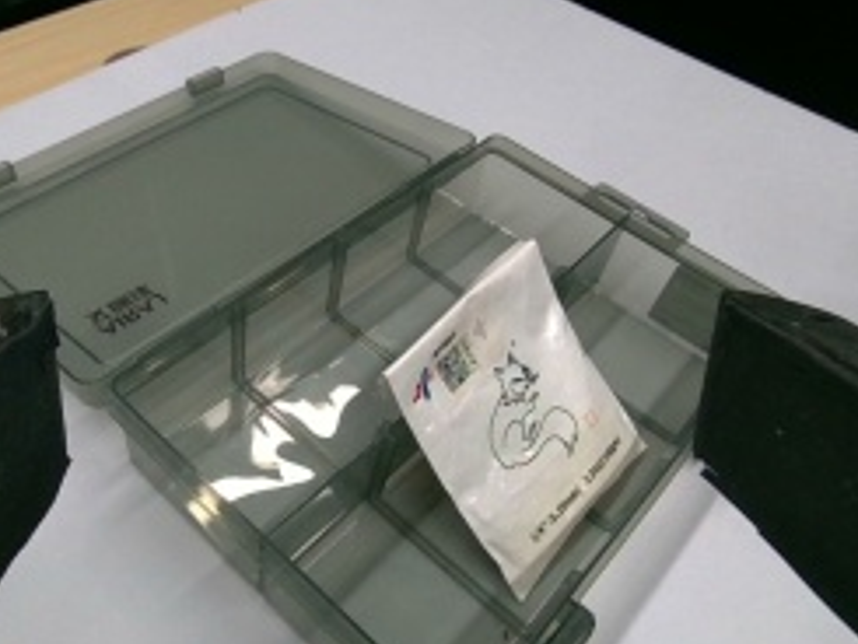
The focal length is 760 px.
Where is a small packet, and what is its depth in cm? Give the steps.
Position in the image: (516, 414)
Opposite edges: (456, 305), (575, 523)
Size in pixels = √((575 - 456)² + (523 - 305)²) = 248 px
True size ≈ 7.8 cm
Distance from the camera = focal length · true size / size in pixels = 760 · 7.8 / 248 = 23.9 cm
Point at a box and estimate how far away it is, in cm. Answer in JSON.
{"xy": [253, 232], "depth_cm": 31.7}
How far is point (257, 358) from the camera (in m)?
0.273
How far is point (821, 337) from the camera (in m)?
0.083
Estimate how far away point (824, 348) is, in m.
0.080
